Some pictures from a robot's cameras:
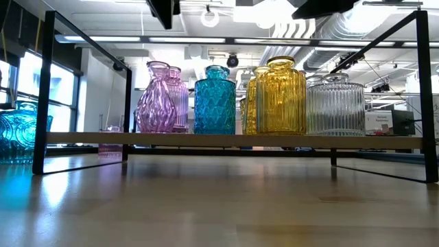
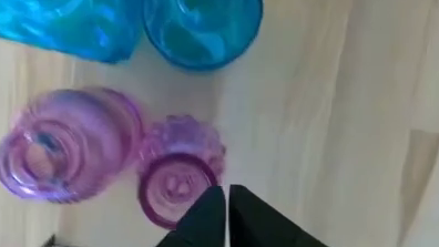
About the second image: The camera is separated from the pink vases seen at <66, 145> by 16 centimetres.
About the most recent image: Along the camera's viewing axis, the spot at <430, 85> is 33 centimetres out.
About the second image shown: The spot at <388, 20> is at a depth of 32 centimetres.
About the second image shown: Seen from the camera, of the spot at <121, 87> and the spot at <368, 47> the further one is the spot at <368, 47>.
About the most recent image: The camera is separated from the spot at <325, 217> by 33 centimetres.
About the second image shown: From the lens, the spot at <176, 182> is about 16 centimetres away.
